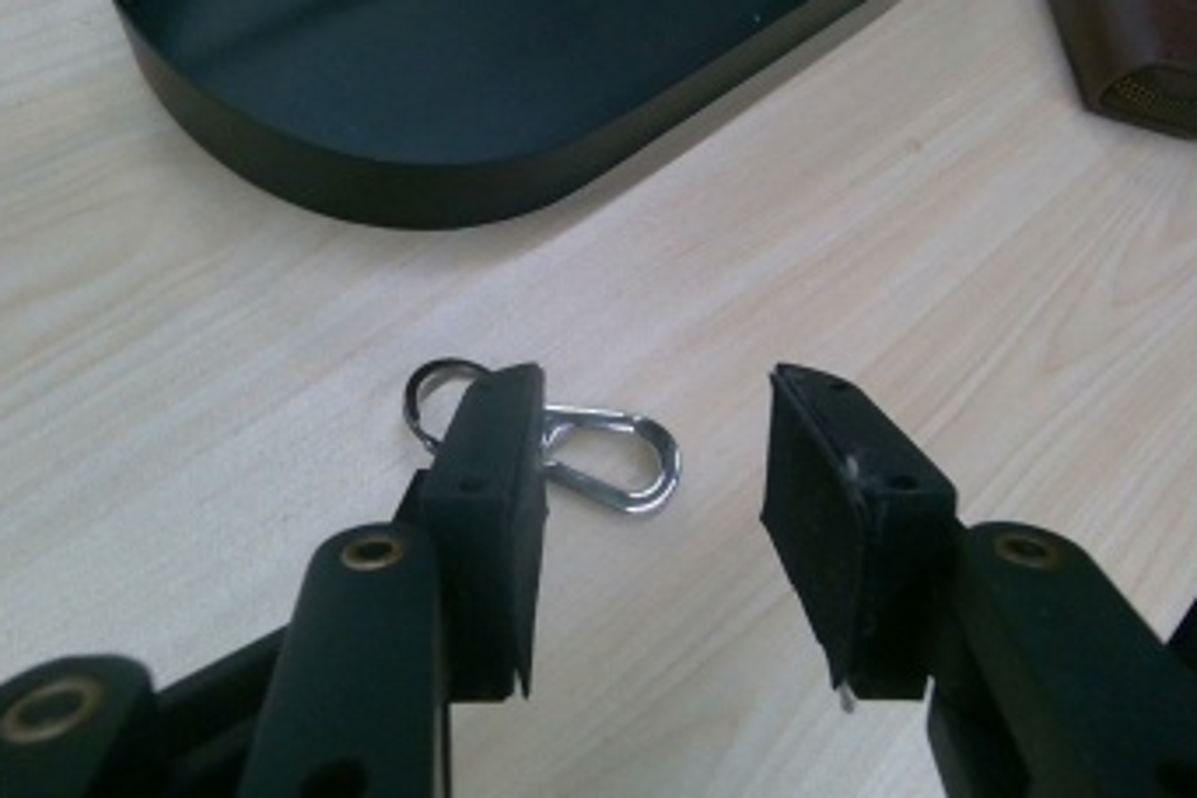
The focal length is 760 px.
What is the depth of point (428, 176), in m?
0.172
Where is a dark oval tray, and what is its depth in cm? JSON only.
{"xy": [421, 89], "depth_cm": 21.0}
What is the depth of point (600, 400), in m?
0.190
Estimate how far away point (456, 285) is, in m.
0.192
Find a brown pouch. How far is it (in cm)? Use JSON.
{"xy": [1184, 29], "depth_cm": 25.2}
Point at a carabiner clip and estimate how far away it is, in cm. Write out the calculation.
Location: (642, 502)
Edges: (605, 507), (615, 413)
Size in pixels = √((615 - 605)² + (507 - 413)²) = 95 px
True size ≈ 2.3 cm
Distance from the camera = focal length × true size / size in pixels = 760 × 2.3 / 95 = 18.4 cm
